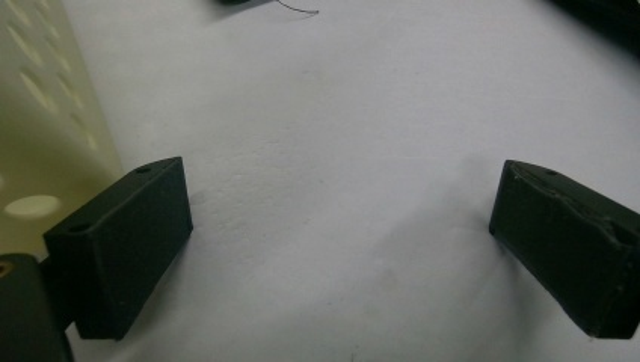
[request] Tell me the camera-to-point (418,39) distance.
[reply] It's roughly 5.2in from the lens.
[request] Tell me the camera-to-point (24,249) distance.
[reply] It's roughly 3.0in from the lens.
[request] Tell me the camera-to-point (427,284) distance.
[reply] It's roughly 3.6in from the lens.
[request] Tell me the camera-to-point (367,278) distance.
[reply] It's roughly 3.6in from the lens.
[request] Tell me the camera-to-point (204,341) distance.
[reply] It's roughly 3.3in from the lens.
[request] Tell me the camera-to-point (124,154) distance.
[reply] It's roughly 4.2in from the lens.
